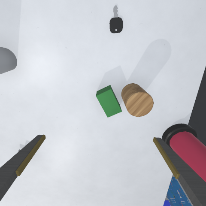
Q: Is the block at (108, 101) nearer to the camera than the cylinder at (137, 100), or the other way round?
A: cylinder
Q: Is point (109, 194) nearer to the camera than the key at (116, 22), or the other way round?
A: key at (116, 22)
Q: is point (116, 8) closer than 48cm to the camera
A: Yep.
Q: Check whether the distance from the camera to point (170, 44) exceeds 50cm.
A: Nope.
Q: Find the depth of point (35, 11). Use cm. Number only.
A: 22.2
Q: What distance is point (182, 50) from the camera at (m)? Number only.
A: 0.247
